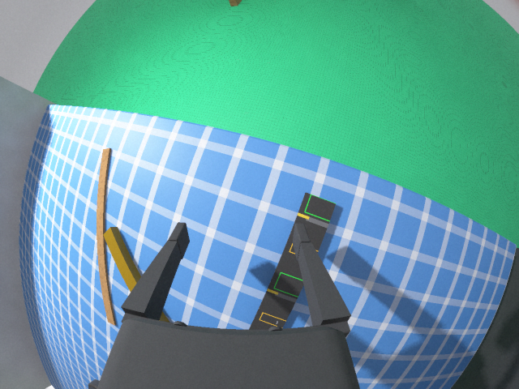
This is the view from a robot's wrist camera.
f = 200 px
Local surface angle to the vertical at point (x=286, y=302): 90 degrees
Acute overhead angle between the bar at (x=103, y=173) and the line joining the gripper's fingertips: 89 degrees
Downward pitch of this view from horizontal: 80 degrees
